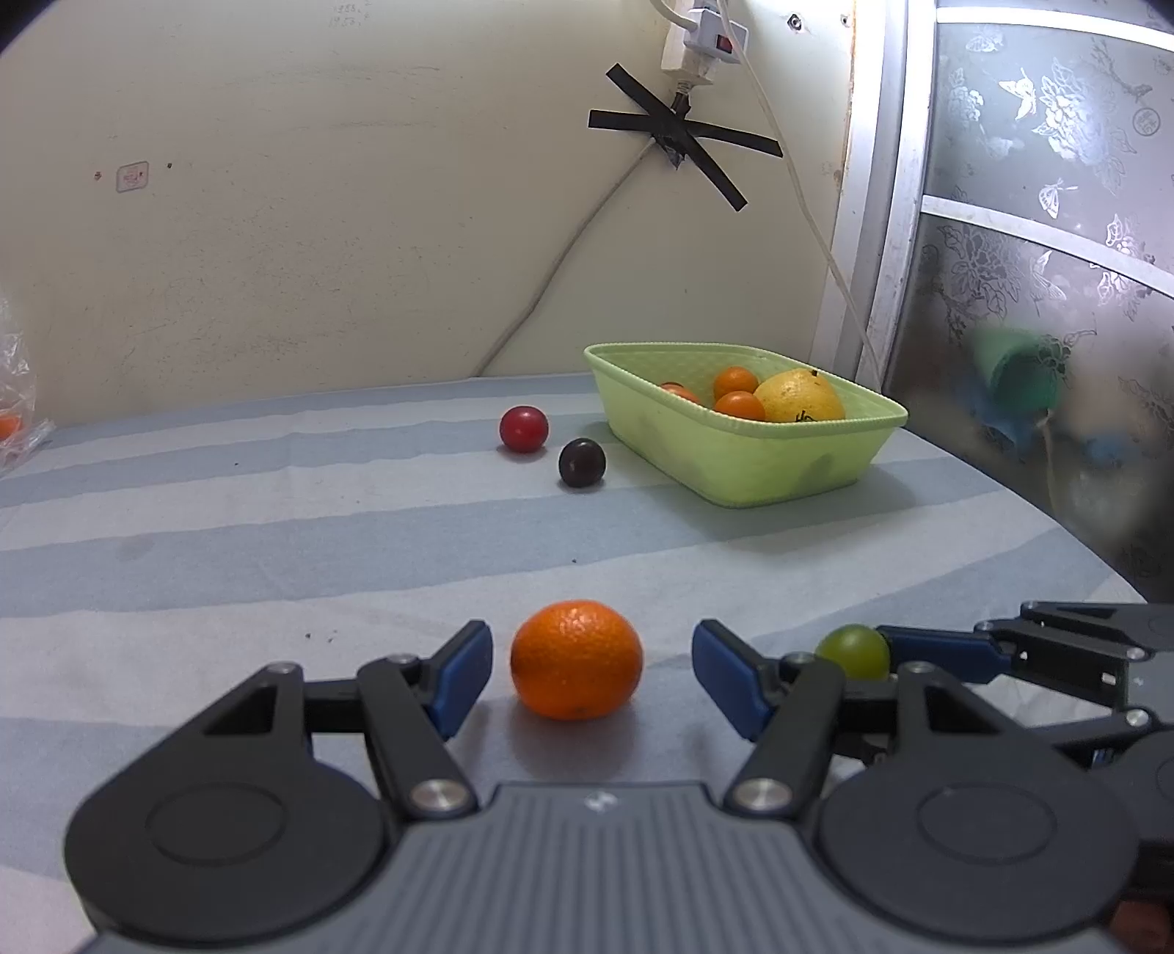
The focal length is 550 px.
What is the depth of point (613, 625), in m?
0.145
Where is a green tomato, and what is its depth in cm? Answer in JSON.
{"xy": [853, 647], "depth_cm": 16.2}
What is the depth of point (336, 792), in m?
0.055
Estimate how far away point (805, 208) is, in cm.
53.0
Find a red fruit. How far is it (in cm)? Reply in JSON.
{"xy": [523, 428], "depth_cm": 30.7}
